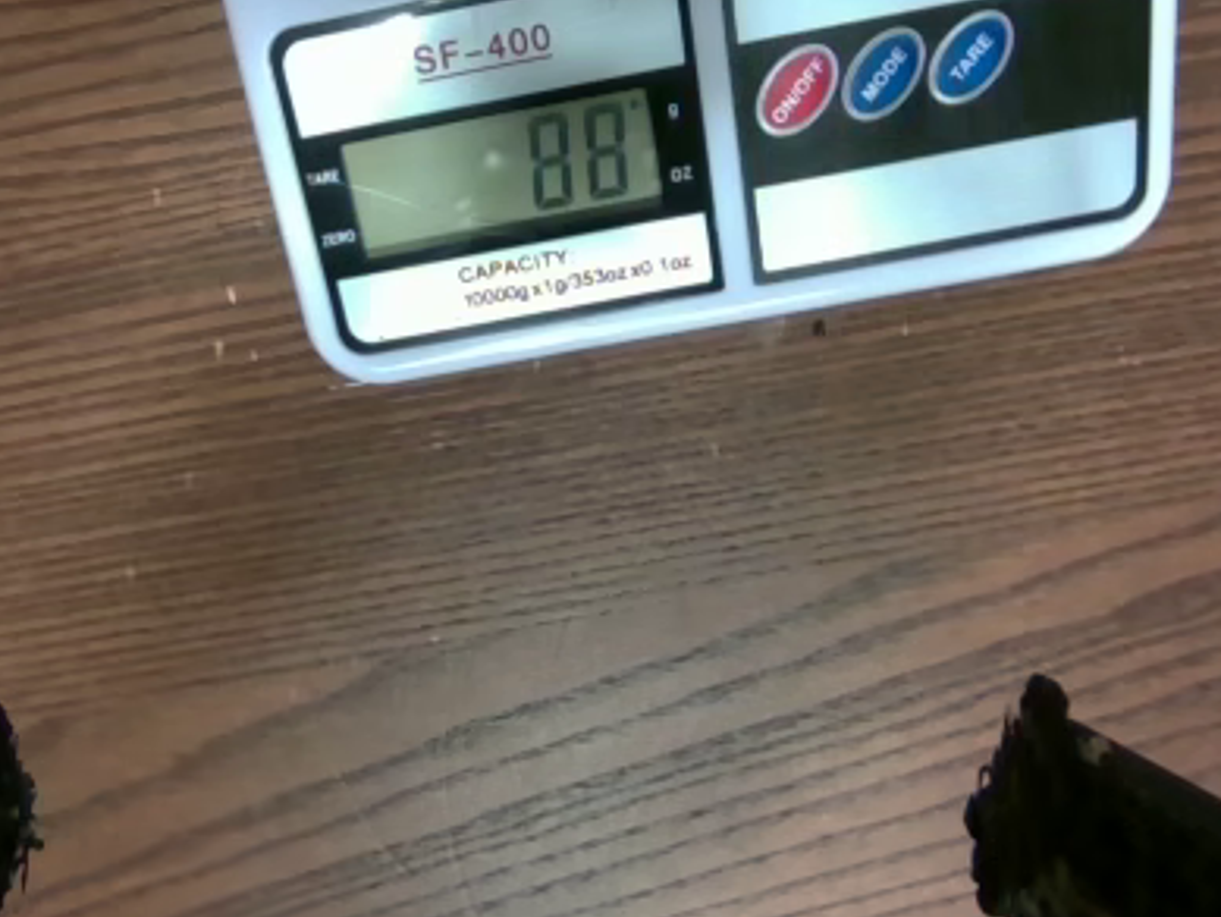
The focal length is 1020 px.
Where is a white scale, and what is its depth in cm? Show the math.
Pixel: (685, 83)
Endpoints: (252, 108), (1172, 108)
Size in pixels = 1172 − 252 = 920 px
Physical size ≈ 15.3 cm
Distance = focal length × physical size / size in pixels = 1020 × 15.3 / 920 = 17.0 cm
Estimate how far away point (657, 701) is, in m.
0.212
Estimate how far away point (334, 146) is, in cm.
17.0
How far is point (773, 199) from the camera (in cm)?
17.4
